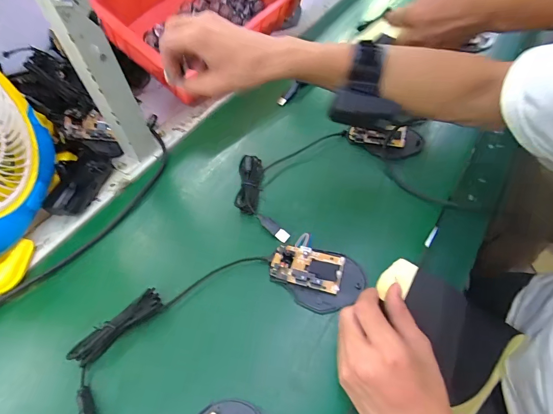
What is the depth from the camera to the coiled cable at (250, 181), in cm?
47.5
